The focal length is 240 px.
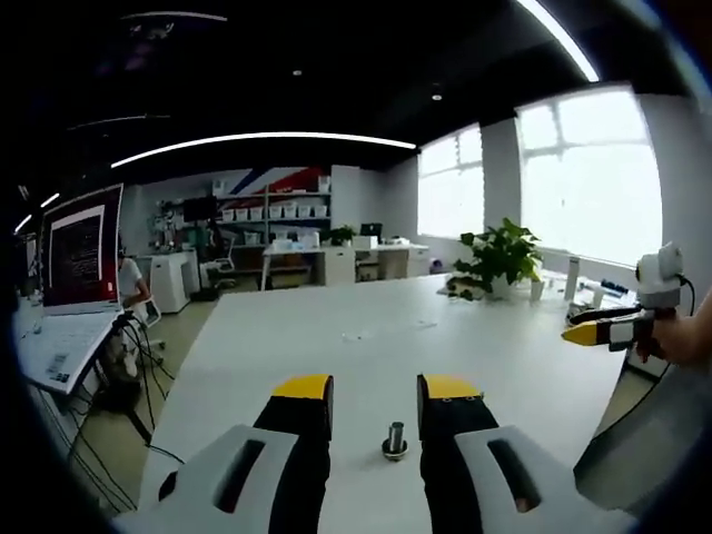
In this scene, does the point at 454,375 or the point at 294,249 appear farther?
the point at 294,249

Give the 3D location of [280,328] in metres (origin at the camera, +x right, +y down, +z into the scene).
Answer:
(-0.282, 0.182, 0.690)

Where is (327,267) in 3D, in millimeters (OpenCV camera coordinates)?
(-608, -51, 3323)

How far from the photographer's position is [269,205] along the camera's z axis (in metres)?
5.682

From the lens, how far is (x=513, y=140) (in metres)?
2.401

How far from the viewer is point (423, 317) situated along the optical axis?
0.798m

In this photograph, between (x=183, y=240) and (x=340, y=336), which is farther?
(x=183, y=240)

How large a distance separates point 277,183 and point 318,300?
584.3 cm

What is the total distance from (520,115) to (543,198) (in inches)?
48.99

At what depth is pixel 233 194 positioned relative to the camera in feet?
17.570

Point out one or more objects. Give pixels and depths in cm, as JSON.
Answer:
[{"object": "threaded stud", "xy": [394, 441], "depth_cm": 25.3}, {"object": "white table", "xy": [367, 334], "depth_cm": 67.3}]

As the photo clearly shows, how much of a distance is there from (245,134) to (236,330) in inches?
175.13

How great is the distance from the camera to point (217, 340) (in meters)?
0.562

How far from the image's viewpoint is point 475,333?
2.142 ft

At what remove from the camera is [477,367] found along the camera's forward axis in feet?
1.551

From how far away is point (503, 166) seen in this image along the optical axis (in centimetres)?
268.8

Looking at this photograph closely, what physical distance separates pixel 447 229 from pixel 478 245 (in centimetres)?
335.4

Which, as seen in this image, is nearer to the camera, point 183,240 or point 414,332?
point 414,332
